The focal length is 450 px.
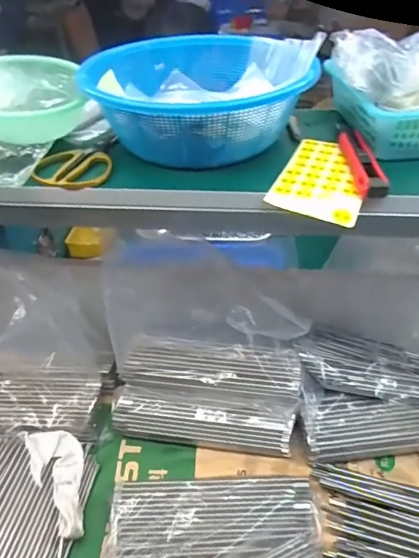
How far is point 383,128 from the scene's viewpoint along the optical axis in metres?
0.49

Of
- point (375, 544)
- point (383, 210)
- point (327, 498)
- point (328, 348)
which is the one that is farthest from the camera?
point (328, 348)

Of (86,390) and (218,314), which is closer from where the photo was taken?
(218,314)

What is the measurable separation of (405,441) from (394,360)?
12.2cm

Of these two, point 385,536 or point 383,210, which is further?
point 385,536

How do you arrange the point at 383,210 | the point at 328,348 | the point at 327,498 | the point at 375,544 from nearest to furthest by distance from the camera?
the point at 383,210 < the point at 375,544 < the point at 327,498 < the point at 328,348

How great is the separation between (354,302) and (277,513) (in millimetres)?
317

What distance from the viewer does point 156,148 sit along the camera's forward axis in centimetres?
49.8

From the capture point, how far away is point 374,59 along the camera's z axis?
1.508 ft

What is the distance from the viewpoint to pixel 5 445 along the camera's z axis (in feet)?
2.32

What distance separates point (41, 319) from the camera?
0.70 metres

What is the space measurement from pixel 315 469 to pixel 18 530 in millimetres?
437

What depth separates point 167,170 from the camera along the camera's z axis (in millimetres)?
534

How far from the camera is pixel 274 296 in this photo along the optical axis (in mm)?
698

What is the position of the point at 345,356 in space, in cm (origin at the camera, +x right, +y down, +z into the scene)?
(21.8, 12.4, 71.8)

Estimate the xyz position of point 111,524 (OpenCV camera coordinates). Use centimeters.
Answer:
(-13.7, 34.2, 62.5)

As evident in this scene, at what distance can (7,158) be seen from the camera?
0.51 meters

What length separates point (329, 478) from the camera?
26.86 inches

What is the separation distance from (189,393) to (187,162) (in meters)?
0.38

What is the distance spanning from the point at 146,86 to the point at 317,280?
0.38 m

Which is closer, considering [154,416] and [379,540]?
[379,540]

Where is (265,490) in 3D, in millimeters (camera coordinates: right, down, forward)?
(80, 299, 634)

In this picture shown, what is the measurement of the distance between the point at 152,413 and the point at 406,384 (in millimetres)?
402
